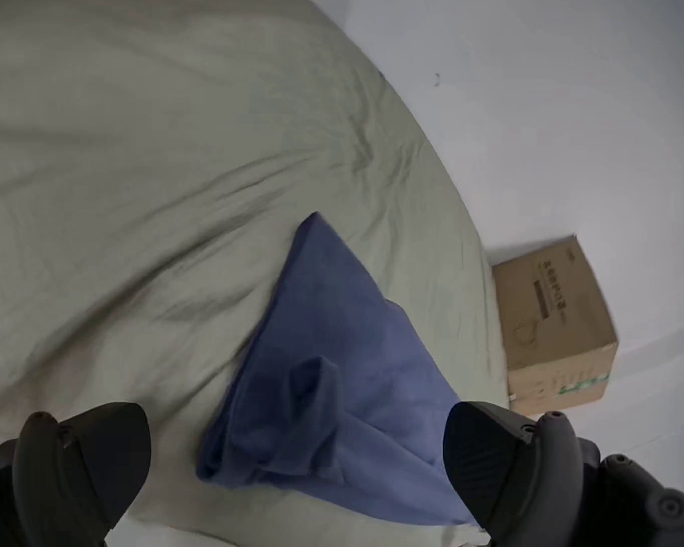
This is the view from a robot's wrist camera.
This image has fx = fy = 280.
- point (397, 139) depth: 57 cm
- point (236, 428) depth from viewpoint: 11 cm
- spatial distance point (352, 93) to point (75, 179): 49 cm
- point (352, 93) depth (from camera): 45 cm
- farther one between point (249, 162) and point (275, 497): point (249, 162)
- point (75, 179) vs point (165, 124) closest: point (75, 179)
